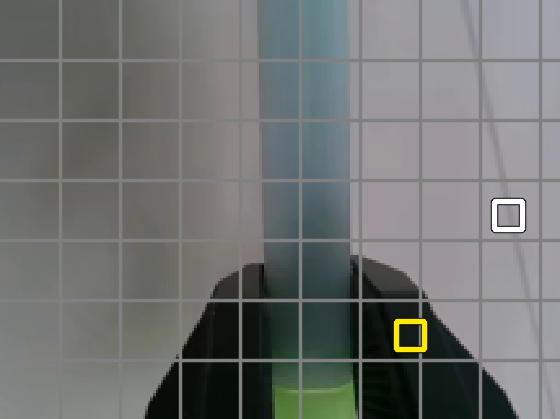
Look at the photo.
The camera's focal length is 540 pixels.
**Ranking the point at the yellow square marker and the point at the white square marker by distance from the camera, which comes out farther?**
I think the point at the white square marker.

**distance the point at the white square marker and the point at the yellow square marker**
They're about 16.2 cm apart.

